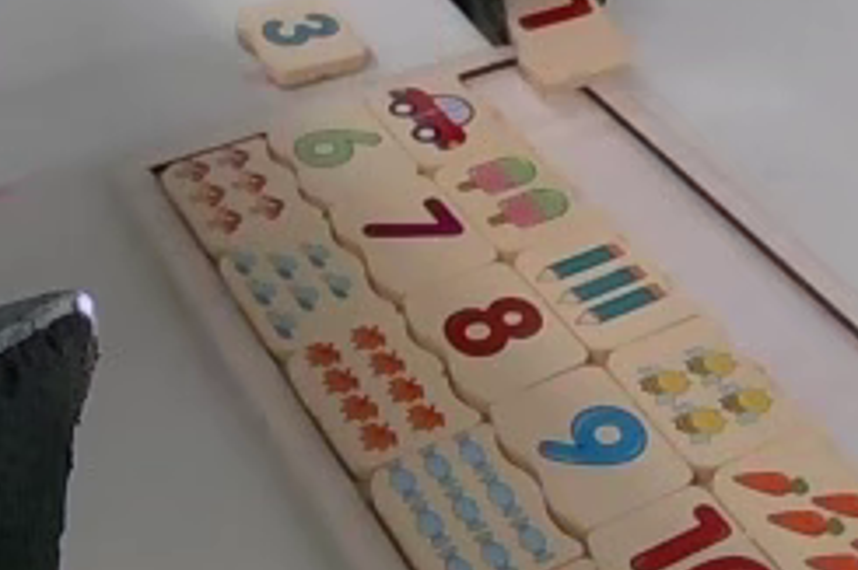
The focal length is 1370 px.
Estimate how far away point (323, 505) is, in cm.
24.9
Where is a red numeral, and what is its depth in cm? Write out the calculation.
Location: (509, 319)
Edges: (451, 340), (541, 313)
Apparent span = sqrt((541 - 451)^2 + (340 - 313)^2) = 94 px
Physical span ≈ 2.0 cm
Distance from the camera = focal length * physical span / apparent span = 1370 * 2.0 / 94 = 29.1 cm
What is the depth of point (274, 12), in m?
0.38
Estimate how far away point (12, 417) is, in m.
0.09
